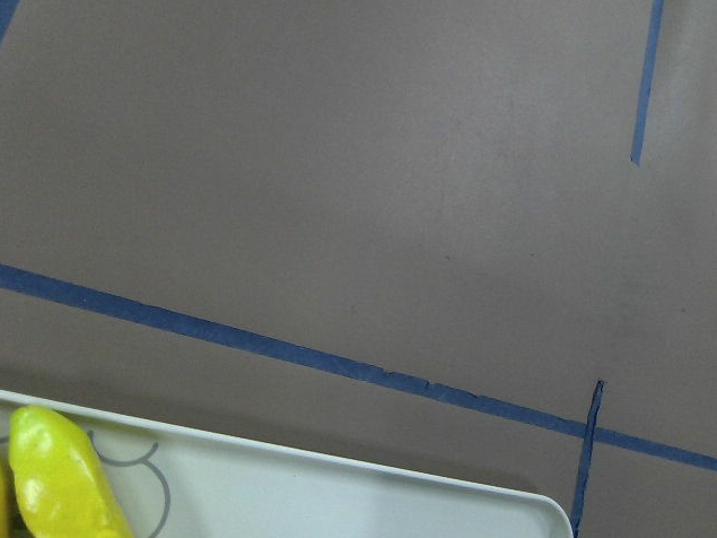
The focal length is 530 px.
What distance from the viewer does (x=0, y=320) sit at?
0.753 feet

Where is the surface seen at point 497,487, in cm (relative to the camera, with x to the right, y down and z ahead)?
(8.4, 13.2, 31.6)

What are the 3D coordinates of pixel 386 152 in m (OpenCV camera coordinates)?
(0.017, -0.070, 0.314)

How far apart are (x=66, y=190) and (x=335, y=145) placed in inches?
5.50

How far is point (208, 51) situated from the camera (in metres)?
0.28

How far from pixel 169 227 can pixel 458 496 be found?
0.738 feet

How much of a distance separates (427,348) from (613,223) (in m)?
0.18

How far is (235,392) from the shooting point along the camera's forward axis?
0.27m

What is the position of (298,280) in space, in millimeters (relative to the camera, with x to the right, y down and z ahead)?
(-33, 6, 286)

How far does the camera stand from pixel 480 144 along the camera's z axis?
0.34 m

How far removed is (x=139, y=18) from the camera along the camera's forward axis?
26.3cm

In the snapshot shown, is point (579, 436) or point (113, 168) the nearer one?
point (113, 168)

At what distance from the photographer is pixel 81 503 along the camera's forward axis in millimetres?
208

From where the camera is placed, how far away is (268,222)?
0.28 metres

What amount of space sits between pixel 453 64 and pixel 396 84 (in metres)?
0.05

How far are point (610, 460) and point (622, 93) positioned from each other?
0.894ft

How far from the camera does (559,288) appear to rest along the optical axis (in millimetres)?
360

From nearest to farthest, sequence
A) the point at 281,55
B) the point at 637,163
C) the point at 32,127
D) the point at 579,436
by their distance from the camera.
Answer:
the point at 32,127, the point at 281,55, the point at 579,436, the point at 637,163

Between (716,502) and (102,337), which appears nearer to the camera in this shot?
(102,337)

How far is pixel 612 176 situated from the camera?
0.39m

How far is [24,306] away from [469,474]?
0.841 feet

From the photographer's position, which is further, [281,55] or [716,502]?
[716,502]

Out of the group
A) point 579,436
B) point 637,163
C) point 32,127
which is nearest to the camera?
point 32,127
